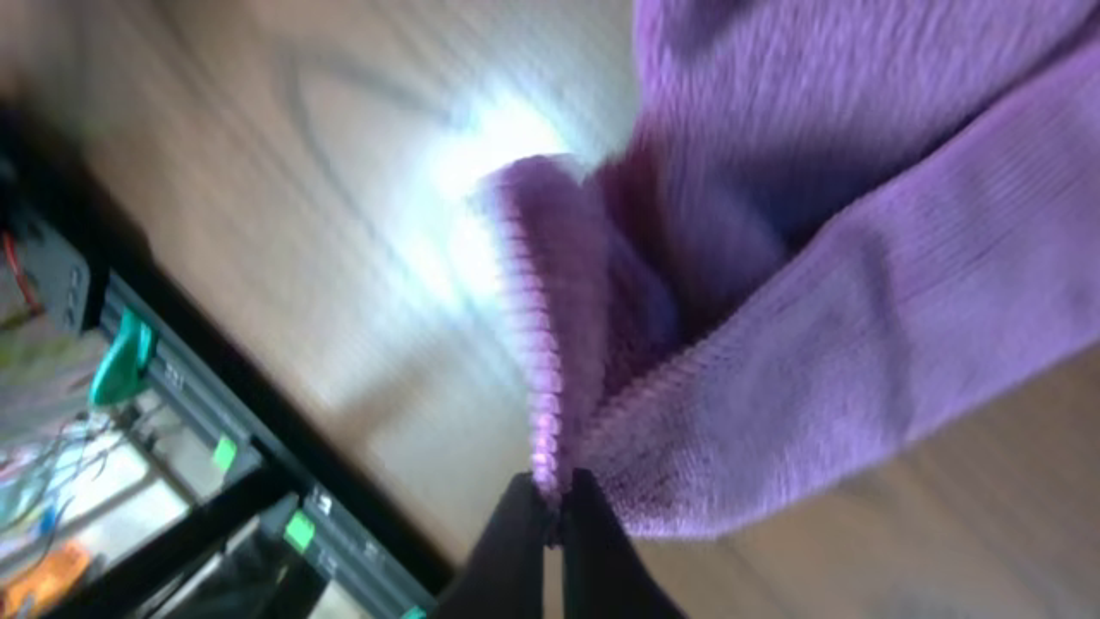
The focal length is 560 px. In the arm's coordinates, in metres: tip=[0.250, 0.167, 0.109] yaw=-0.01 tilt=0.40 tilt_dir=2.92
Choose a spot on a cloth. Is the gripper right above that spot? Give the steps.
Cloth: at (812, 272)
Going straight down, the gripper lands at: (656, 329)
Gap right in the picture ≈ 0.042 m
Gap up in the picture ≈ 0.020 m
Picture right, in the arm's axes = (cos(yaw), sin(yaw)) = (cos(-0.01), sin(-0.01)) = (1.000, -0.010)
Picture up, in the arm's axes = (-sin(yaw), cos(yaw)) = (0.010, 1.000)
Move = gap right × picture right + gap up × picture up = 0.042 × (1.000, -0.010) + 0.020 × (0.010, 1.000) = (0.042, 0.020) m
Goal = tip + move = (0.250, 0.167) + (0.042, 0.020) = (0.292, 0.187) m
Length of the move = √(0.042² + 0.020²) = 0.047 m
Lined up (within 0.02 m)? 0.047 ≥ 0.02, so no
